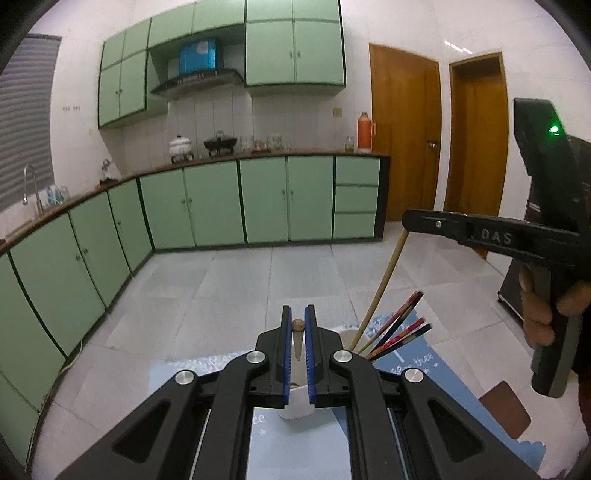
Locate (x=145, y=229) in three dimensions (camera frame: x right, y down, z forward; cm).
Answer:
(-136.4, -11.0, 178.3)

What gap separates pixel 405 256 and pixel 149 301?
6.496 feet

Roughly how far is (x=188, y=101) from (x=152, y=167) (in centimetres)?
80.1

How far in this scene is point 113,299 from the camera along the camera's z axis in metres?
1.265

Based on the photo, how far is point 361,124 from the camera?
66.81 inches

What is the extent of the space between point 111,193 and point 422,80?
312.1 centimetres

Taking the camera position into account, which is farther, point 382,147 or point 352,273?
point 382,147

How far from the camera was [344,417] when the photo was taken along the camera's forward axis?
0.280 m

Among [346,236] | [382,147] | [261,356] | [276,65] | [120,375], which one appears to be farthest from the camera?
[382,147]

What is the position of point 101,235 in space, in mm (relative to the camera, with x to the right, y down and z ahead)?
(-1316, -53, 1156)

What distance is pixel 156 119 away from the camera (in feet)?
6.154

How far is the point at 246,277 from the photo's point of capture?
5.140ft

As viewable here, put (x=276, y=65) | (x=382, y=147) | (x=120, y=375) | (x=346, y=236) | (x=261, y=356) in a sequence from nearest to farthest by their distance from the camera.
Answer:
(x=261, y=356) → (x=120, y=375) → (x=276, y=65) → (x=346, y=236) → (x=382, y=147)

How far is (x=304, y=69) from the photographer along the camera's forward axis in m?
1.438

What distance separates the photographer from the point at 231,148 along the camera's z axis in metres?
1.861

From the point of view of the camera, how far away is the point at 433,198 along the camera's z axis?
2.405 meters

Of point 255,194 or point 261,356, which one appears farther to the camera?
point 255,194

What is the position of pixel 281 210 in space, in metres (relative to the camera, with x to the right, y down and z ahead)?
(-0.113, -0.235, 1.836)

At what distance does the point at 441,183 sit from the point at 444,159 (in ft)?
0.954

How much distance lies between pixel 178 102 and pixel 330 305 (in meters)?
2.343

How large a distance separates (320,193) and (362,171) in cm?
38.7

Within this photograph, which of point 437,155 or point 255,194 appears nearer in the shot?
point 255,194

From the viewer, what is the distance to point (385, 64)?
68.55 inches
